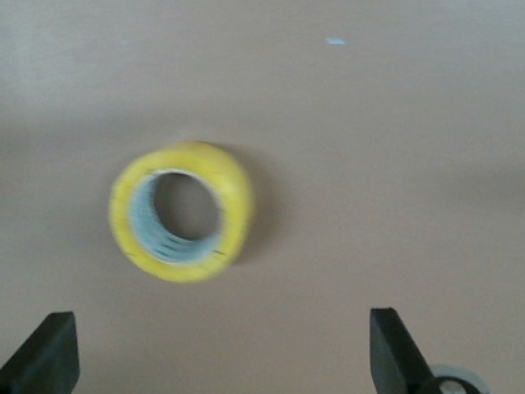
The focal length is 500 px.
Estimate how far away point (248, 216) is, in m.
0.412
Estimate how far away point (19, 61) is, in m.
0.435
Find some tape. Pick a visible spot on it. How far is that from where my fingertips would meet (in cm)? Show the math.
Where the fingertips would meet: pixel (226, 317), depth ≈ 16.4 cm
Tape: pixel (174, 259), depth ≈ 39.9 cm
Forward = object depth − fingertip depth = 39.9 − 16.4 = 23.5 cm
Right of the fingertips ≈ -5.7 cm
Down from the fingertips ≈ 3.9 cm
Total distance = √(forward² + right² + down²) = √(23.5² + (-5.7)² + 3.9²) = 24.5 cm
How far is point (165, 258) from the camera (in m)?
0.399
